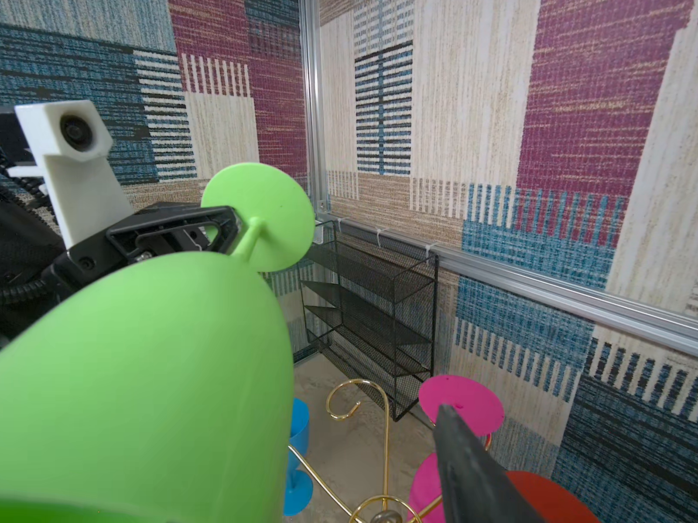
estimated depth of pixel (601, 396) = 428mm
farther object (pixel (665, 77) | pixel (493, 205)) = pixel (493, 205)
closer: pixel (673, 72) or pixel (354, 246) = pixel (673, 72)
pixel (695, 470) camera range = 366mm
